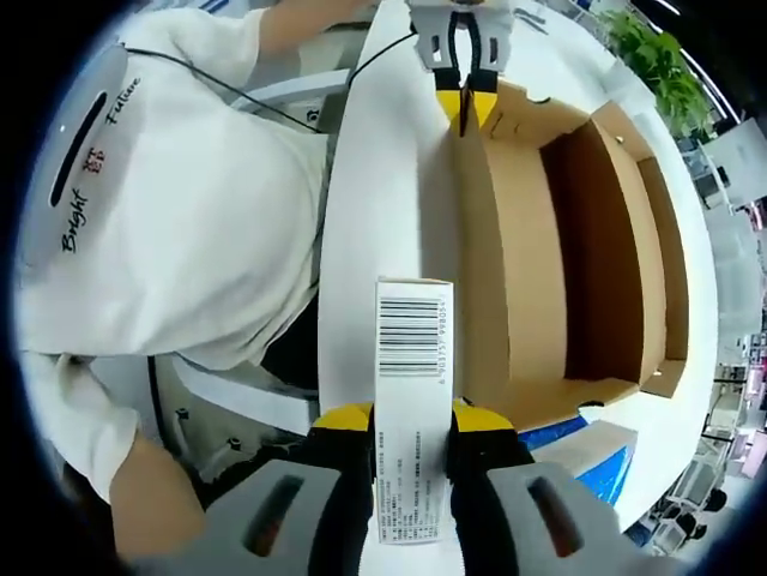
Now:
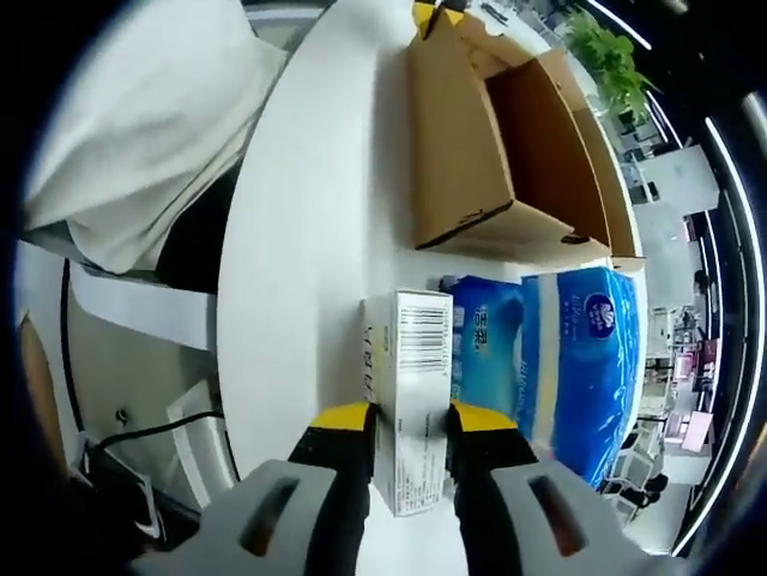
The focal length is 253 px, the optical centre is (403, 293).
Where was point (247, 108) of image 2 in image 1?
[304, 244]
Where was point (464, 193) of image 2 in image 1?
[490, 391]
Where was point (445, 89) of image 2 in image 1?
[484, 258]
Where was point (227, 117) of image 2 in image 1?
[288, 260]
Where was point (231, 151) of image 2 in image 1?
[302, 290]
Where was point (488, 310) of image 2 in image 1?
hidden
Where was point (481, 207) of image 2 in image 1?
hidden
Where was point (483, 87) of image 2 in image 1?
[537, 159]
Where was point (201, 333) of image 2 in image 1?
[307, 426]
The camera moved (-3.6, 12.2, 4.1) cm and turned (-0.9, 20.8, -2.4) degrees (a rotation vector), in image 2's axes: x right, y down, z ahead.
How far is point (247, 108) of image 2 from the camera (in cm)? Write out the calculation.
Same point in image 1: (304, 244)
Lens distortion: too large to triangulate
Depth ≈ 16.7 cm
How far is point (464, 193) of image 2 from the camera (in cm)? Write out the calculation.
Same point in image 1: (490, 391)
Lens distortion: too large to triangulate
Depth ≈ 13.0 cm
